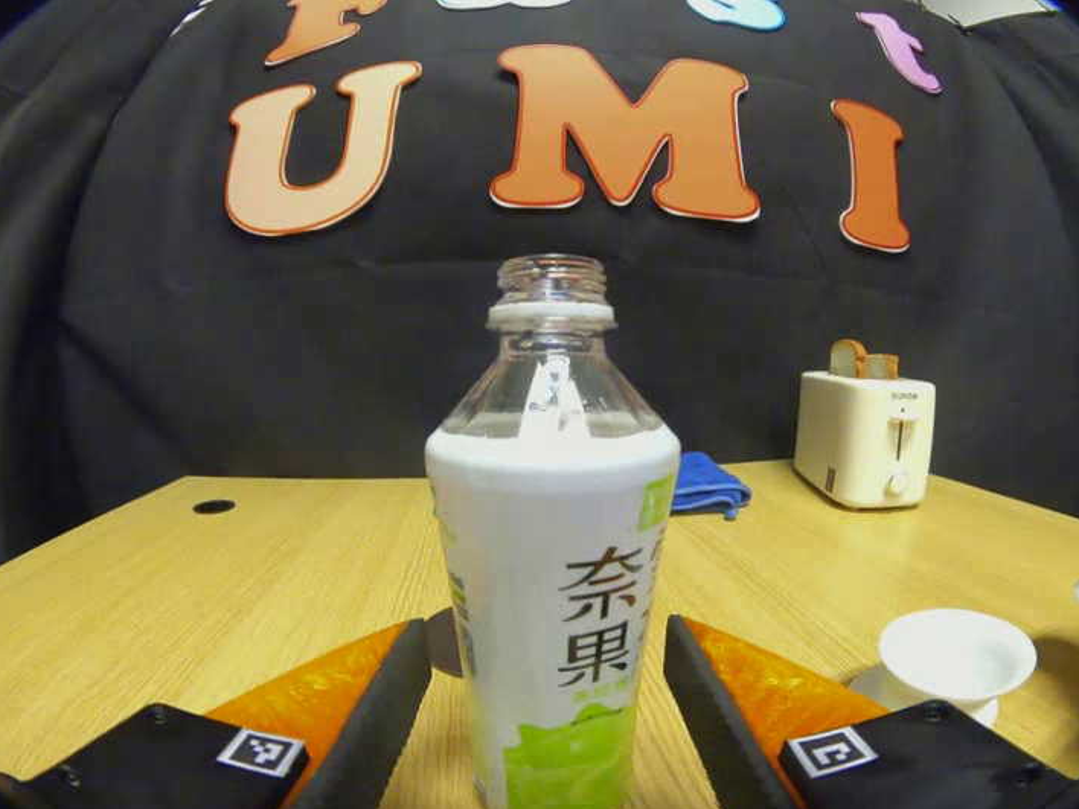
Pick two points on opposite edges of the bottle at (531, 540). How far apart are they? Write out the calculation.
Actual size ≈ 5.1 cm
Endpoints: (438, 526), (657, 559)
Apparent size = sqrt((657 - 438)^2 + (559 - 526)^2) = 221 px
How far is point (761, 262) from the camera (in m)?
0.600
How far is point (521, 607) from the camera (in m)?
0.103
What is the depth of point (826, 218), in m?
0.585
